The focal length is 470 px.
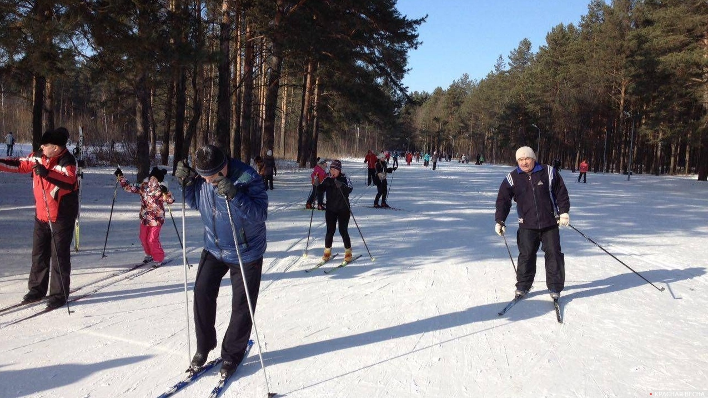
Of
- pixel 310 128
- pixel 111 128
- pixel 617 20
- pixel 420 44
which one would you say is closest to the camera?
pixel 420 44

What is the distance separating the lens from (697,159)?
168ft

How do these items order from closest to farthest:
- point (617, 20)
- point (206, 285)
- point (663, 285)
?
point (206, 285) → point (663, 285) → point (617, 20)

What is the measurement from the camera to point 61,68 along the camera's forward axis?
1167 cm

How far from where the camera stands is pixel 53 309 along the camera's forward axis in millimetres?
5109

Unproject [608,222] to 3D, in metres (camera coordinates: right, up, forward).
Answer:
(7.07, -0.66, 13.03)

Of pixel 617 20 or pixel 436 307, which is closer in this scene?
pixel 436 307

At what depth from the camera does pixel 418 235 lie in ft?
33.4

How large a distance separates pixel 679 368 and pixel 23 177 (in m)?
17.9

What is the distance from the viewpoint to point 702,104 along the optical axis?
30.1 metres

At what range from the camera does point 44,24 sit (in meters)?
10.1

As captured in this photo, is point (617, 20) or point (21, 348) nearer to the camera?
point (21, 348)

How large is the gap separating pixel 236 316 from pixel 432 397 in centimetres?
167

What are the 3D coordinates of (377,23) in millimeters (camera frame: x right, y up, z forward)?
(1077, 7905, 21156)

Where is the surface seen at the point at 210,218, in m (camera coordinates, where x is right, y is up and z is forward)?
(-1.14, -0.15, 3.71)

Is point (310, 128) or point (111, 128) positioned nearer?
point (111, 128)

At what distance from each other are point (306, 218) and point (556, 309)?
7.68 meters

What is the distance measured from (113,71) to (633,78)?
4313 centimetres

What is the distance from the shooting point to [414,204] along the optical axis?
15805 millimetres

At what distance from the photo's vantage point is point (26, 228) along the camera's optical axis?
900cm

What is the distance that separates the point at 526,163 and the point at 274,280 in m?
3.69

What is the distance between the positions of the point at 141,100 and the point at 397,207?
928cm

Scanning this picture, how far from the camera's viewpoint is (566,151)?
6969 centimetres
